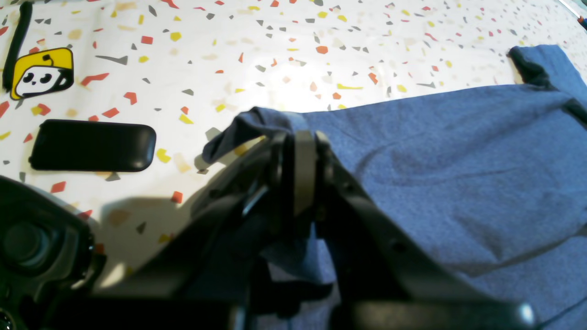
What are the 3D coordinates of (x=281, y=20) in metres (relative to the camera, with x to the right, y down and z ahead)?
(-0.018, -0.163, 0.274)

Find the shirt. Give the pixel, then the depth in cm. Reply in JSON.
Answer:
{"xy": [458, 183], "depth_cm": 20.5}

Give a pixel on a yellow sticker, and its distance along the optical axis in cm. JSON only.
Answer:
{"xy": [41, 74], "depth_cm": 19.5}

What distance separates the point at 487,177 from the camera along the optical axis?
0.21 metres

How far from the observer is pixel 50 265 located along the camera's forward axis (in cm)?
11.5

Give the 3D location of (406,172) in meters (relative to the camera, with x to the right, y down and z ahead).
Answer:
(0.087, 0.004, 0.200)

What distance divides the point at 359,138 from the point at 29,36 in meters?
0.29

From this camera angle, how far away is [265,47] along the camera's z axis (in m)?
0.25

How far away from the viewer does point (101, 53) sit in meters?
0.21

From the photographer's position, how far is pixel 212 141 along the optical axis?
19.4 cm

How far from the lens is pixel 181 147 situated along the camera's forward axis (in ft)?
0.63

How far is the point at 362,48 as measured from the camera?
0.913 feet

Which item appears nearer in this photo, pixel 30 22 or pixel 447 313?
pixel 447 313

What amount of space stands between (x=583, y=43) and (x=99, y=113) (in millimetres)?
659

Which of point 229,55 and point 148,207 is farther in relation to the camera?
point 229,55

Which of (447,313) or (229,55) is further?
(229,55)

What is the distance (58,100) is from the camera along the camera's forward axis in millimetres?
189

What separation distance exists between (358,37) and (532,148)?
8.22 inches

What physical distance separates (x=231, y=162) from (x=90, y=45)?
0.17 meters
